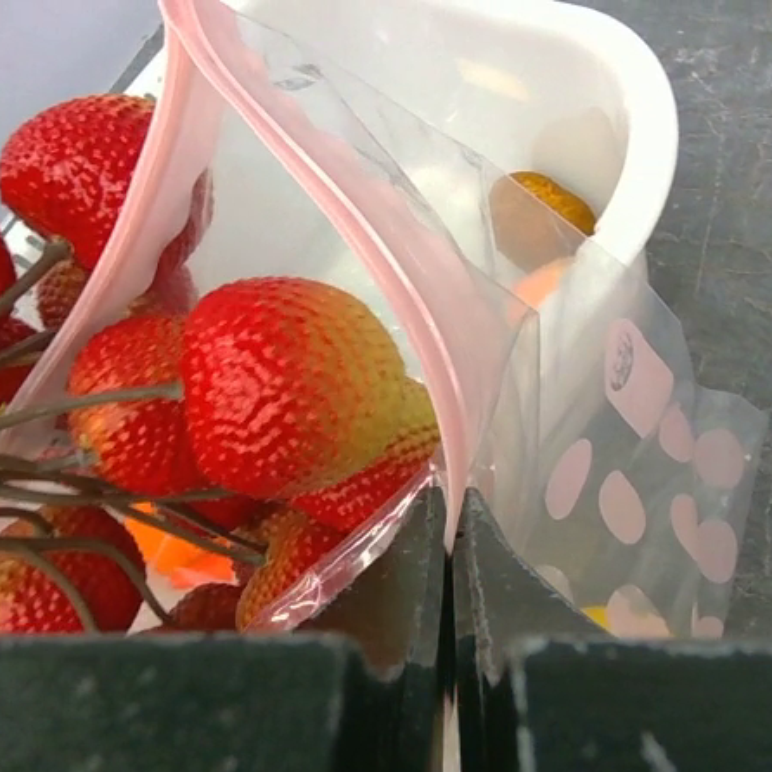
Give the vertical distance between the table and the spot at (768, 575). 0.000 meters.
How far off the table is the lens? 0.361 meters.
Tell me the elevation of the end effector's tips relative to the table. 0.226 meters.
